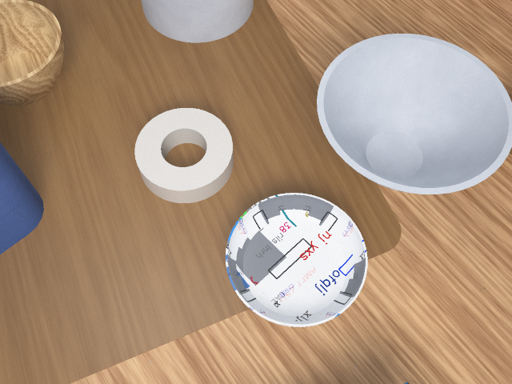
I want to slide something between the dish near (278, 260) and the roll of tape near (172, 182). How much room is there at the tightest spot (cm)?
3.3 centimeters
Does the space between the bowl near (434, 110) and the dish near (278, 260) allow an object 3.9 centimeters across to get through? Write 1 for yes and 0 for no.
0
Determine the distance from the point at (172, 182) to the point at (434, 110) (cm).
19.2 centimeters
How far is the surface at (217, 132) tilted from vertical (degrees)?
90°
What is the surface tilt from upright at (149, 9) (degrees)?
1°
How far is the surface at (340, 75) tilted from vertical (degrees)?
30°
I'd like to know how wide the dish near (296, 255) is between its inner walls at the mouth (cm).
8.6 centimeters
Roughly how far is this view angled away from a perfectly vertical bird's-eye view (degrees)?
28°
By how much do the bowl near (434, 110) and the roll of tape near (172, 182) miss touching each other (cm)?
6.8 centimeters
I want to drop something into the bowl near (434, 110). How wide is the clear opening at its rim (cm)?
11.6 centimeters
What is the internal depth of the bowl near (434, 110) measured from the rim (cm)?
5.7 centimeters
